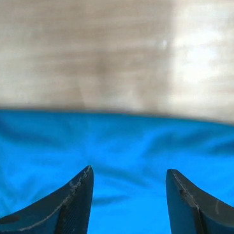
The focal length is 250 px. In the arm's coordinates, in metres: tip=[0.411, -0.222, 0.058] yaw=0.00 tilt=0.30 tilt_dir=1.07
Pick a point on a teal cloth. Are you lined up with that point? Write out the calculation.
Teal cloth: pixel (123, 139)
Spot straight below the gripper: (123, 136)
Gap right in the image ≈ -0.001 m
Gap up in the image ≈ -0.003 m
Image right, in the arm's axes = (cos(yaw), sin(yaw)) = (cos(0.00), sin(0.00)) = (1.000, 0.000)
Image up, in the arm's axes = (-sin(yaw), cos(yaw)) = (0.000, 1.000)
Move = gap right × image right + gap up × image up = -0.001 × (1.000, 0.000) + (-0.003) × (0.000, 1.000) = (-0.001, -0.003) m
Goal = tip + move = (0.411, -0.222) + (-0.001, -0.003) = (0.410, -0.225) m
Length of the move = √((-0.001)² + (-0.003)²) = 0.003 m
Lined up (within 0.02 m)? 0.003 < 0.02, so yes
